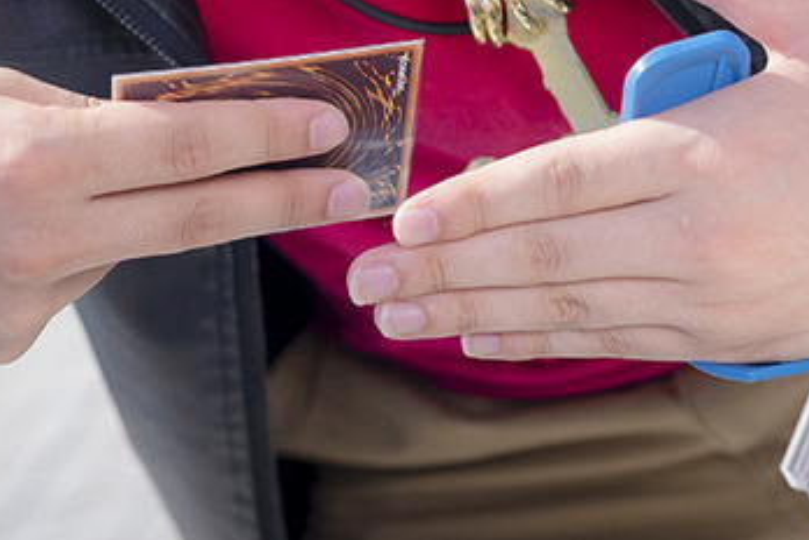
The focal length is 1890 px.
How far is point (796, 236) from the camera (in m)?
0.49
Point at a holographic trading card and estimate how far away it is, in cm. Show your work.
Location: (324, 80)
Edge pixels: (117, 75), (412, 122)
Apparent span = √((412 - 117)² + (122 - 75)²) = 299 px
Physical span ≈ 8.6 cm
Depth = focal length × physical span / apparent span = 1890 × 8.6 / 299 = 54.4 cm
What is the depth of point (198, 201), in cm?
52.5
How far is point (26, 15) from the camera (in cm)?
64.6
